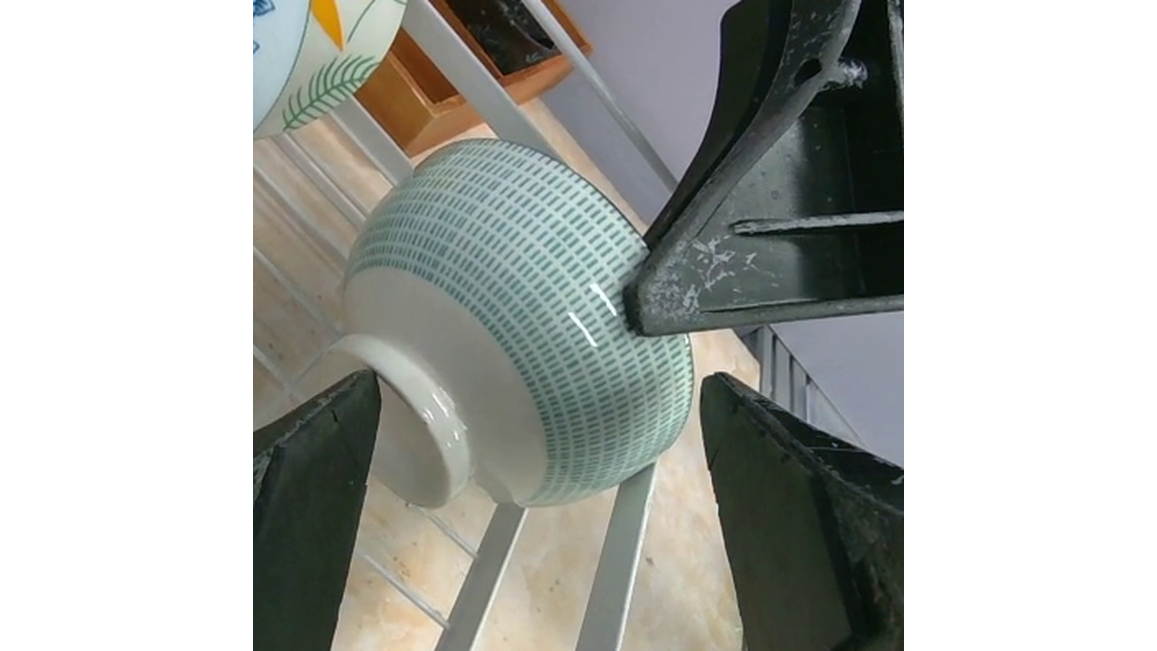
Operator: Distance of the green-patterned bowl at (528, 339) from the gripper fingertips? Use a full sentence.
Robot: The separation between the fingertips and the green-patterned bowl at (528, 339) measures 0.5 in.
